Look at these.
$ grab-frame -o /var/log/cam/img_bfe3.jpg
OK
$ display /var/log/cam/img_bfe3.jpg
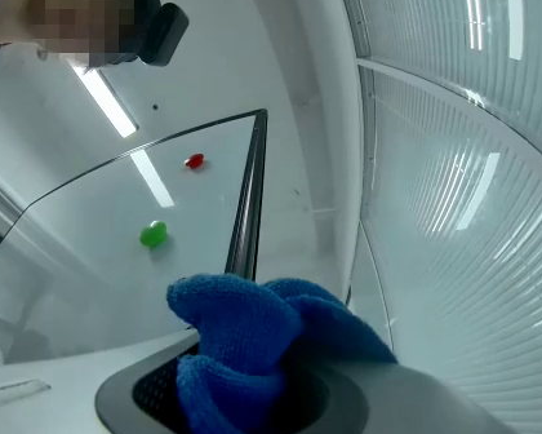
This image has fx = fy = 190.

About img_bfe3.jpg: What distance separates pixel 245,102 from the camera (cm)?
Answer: 175.5cm
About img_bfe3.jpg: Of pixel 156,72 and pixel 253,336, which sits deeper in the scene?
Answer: Pixel 156,72
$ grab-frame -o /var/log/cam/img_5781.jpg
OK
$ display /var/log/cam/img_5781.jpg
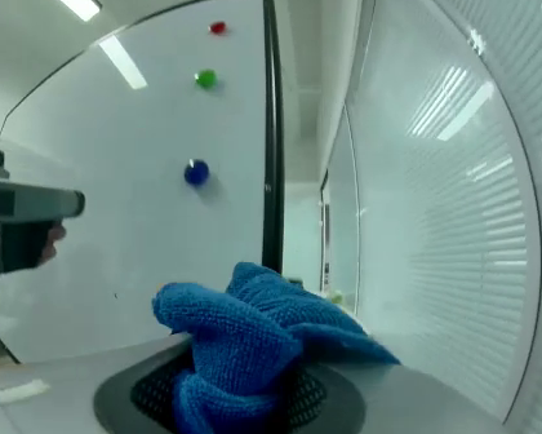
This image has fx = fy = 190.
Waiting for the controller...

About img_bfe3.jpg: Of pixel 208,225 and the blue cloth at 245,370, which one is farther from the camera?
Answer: Pixel 208,225
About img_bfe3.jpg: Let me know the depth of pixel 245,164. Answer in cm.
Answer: 23.0cm
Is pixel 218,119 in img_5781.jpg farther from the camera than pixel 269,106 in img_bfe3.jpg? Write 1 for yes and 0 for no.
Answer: 0
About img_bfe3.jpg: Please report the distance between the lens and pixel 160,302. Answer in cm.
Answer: 12.2cm
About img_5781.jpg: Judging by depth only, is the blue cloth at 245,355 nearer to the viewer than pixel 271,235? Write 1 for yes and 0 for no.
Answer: 1
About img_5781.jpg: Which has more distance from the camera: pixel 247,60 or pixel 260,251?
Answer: Pixel 247,60
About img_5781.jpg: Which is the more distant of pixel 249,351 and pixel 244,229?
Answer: Pixel 244,229
